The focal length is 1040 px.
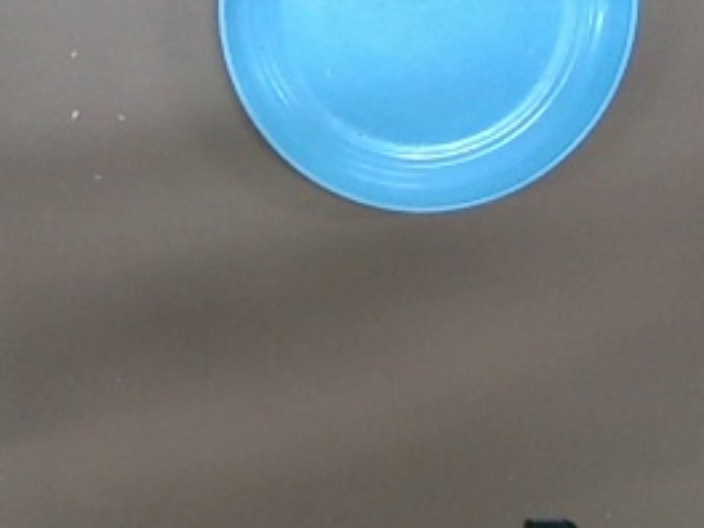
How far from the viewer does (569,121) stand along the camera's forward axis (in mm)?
509

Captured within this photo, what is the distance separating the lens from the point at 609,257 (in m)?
0.553

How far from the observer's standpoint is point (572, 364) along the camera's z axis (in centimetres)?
57.1

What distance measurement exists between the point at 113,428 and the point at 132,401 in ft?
0.061

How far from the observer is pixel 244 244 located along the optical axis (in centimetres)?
53.3

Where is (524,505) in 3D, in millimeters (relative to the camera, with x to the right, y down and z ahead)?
(94, 132, 595)

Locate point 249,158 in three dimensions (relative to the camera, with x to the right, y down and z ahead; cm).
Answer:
(-5.2, -5.4, 51.9)

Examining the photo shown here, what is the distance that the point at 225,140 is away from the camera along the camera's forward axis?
20.26 inches

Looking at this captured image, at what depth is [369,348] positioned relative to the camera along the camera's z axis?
557 mm

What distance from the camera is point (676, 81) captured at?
0.526 meters

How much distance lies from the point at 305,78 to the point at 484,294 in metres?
0.150

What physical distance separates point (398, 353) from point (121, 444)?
157mm

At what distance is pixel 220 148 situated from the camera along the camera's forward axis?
516 mm

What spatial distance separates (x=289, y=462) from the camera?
0.574 meters

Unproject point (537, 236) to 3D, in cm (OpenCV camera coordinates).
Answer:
(9.5, -1.6, 54.6)

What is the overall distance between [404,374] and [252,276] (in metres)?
0.098

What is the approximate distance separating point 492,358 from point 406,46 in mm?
175

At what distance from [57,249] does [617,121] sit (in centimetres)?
29.4
